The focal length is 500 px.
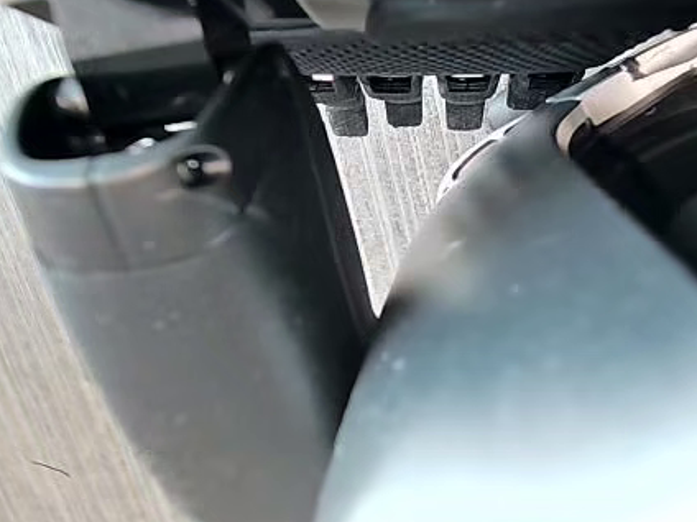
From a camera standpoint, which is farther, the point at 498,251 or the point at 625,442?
the point at 498,251

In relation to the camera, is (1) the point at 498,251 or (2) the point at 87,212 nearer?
(2) the point at 87,212

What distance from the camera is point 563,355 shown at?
0.182ft

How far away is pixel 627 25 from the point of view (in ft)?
0.176

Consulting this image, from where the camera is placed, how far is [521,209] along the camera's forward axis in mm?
76

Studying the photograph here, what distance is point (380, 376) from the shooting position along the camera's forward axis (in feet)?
0.232

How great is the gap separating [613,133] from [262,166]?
3.67 inches

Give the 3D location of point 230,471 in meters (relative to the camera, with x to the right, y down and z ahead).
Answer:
(-0.014, 0.027, 0.069)

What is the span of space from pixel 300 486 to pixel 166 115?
50 mm

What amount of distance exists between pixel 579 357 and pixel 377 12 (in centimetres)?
4.5

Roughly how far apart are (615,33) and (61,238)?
0.066 m

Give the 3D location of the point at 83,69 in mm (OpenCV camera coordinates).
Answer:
(-27, -20, 55)

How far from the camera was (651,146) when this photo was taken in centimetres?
9.8

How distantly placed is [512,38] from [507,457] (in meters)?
0.054

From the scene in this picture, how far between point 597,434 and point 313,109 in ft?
0.170

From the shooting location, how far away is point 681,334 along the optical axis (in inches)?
1.90

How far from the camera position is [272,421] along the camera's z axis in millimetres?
65

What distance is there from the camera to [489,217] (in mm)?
80

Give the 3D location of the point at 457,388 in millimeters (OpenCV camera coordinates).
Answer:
(13, 16, 61)

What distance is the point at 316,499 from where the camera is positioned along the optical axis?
0.236 feet
